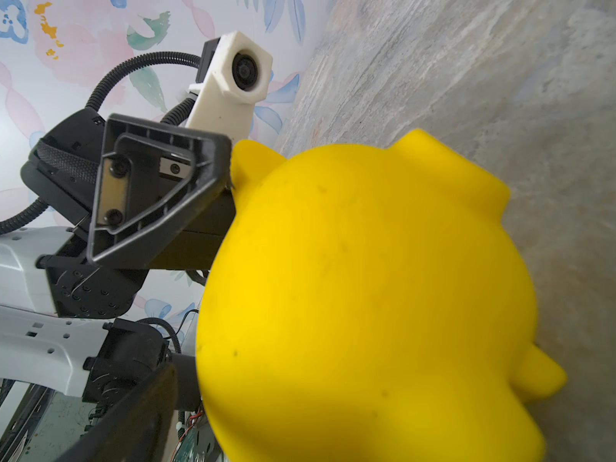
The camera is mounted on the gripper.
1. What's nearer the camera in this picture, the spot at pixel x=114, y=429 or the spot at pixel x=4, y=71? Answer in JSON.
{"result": "spot at pixel x=114, y=429"}
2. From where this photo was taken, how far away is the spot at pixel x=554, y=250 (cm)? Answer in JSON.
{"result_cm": 9.8}
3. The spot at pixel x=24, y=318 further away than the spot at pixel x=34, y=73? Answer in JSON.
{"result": false}
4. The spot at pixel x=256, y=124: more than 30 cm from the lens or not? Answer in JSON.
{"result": true}
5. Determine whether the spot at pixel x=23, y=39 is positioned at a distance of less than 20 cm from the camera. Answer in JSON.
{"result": false}
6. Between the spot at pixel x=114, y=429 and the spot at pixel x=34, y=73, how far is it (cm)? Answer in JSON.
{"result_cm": 60.9}
